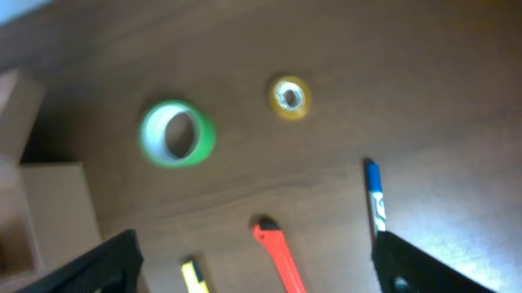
Would sliding the green tape roll @ (167, 109) leftward in the image start closing the horizontal gap to the yellow tape roll @ (290, 94)?
no
Would nudging the yellow tape roll @ (290, 94) rightward in the camera's view give it more room from the green tape roll @ (167, 109)?
yes
